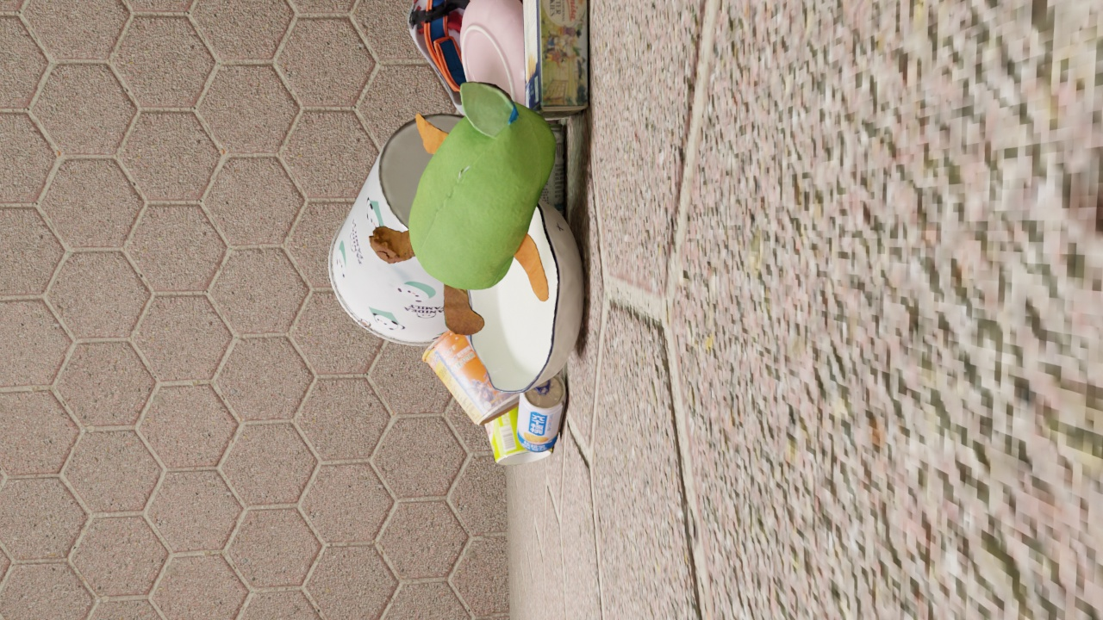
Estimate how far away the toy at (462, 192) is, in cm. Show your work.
Endpoints: (465, 82), (465, 334)
Real span ≈ 23.3 cm
Span in pixels = 334 − 82 = 252 px
Focal length ≈ 790 px
Depth = focal length × real span / span in pixels = 790 × 23.3 / 252 = 73.0 cm
